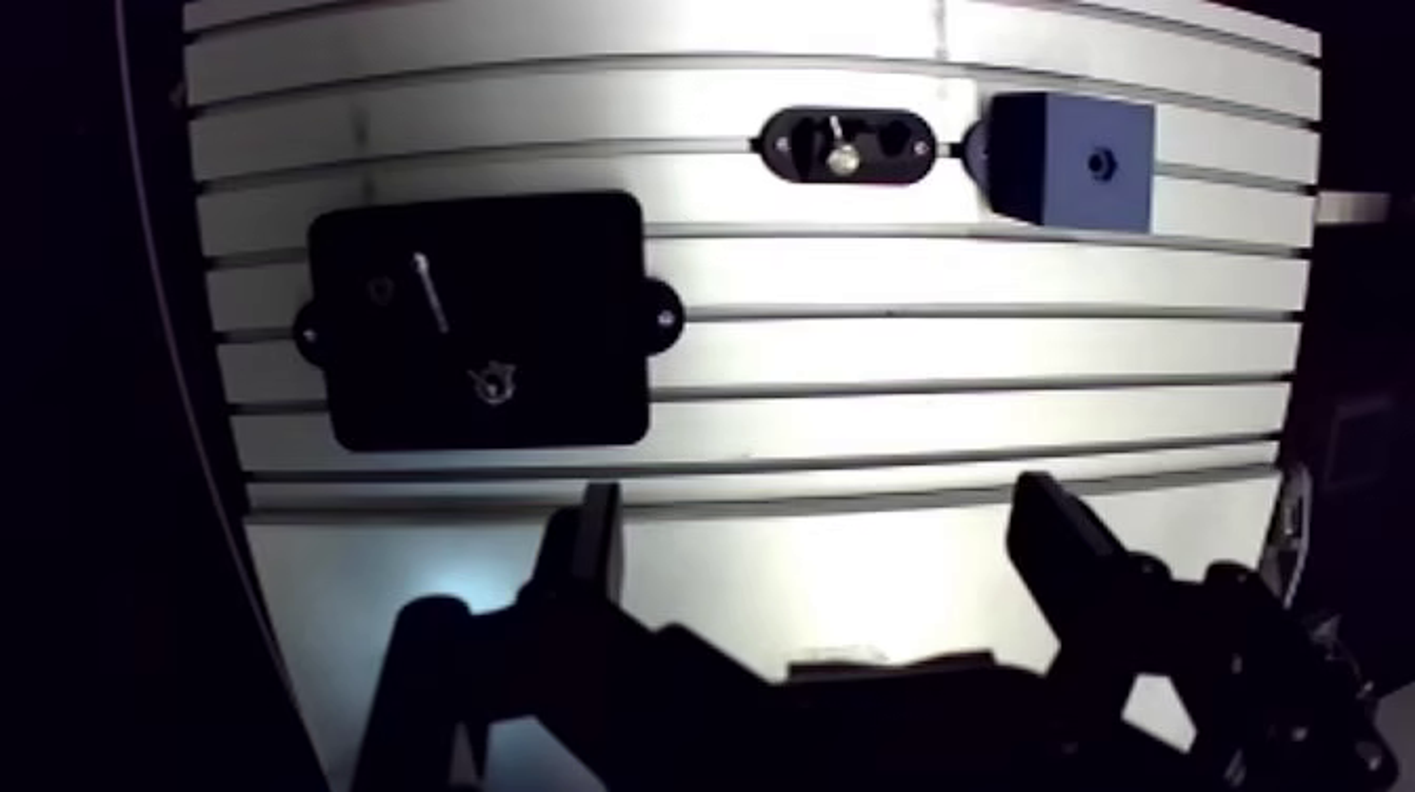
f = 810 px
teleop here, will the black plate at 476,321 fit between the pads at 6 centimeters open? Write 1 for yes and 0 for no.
0

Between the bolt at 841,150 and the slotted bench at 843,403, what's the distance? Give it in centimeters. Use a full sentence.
The distance of the bolt at 841,150 from the slotted bench at 843,403 is about 15.8 centimeters.

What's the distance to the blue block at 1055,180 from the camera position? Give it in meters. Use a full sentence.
The blue block at 1055,180 sits 0.390 meters from the camera.

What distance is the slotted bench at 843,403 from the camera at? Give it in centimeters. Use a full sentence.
From the lens, the slotted bench at 843,403 is about 50.2 centimeters away.

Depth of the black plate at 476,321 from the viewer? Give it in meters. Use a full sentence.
Measured from the camera, the black plate at 476,321 is 0.467 meters away.

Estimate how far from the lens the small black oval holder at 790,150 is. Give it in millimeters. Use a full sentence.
The small black oval holder at 790,150 lies at roughly 437 millimeters from the camera.

